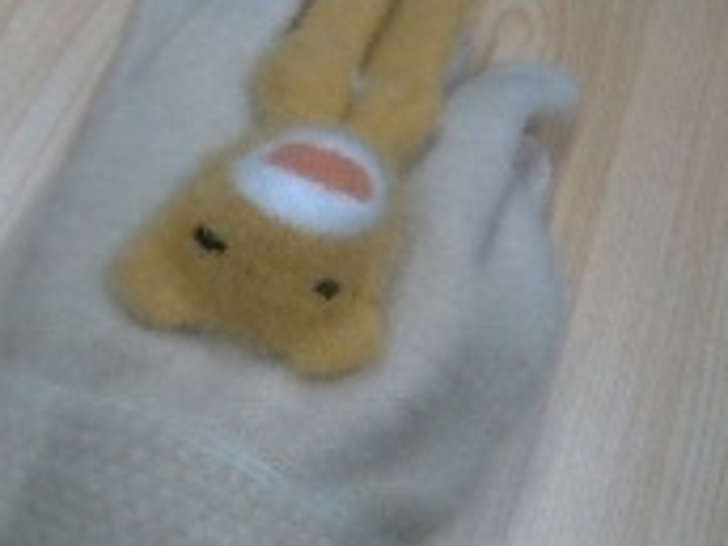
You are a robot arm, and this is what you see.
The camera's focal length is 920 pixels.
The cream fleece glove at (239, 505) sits 13 cm from the camera.
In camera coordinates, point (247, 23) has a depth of 18 cm.
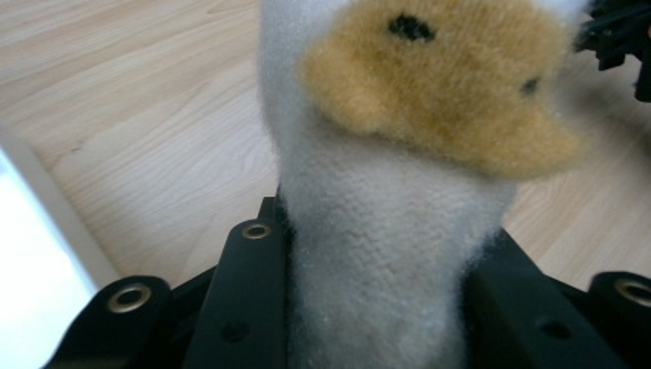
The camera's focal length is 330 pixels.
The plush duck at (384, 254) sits 6 cm from the camera.
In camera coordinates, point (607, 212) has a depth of 29 cm.
